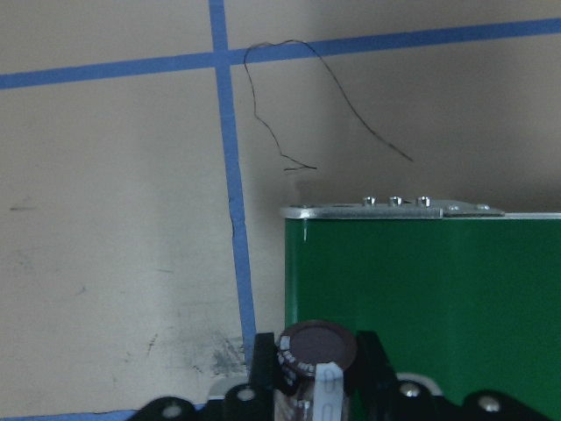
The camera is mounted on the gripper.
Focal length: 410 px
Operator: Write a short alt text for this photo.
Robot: A robot gripper reaches over a pale surface marked with blue tape, beside a green panel with a metal edge.
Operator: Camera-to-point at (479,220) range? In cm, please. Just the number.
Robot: 21.2
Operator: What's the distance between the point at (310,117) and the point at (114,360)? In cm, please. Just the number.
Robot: 22.0
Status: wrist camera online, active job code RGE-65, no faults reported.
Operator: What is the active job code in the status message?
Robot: The active job code is RGE-65.
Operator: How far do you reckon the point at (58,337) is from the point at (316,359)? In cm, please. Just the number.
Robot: 23.3
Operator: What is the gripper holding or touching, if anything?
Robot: There is a dark, round-topped object with a pale strip between the gripper's fingers, and it seems to be holding it.
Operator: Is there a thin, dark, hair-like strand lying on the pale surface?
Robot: Yes, there is.
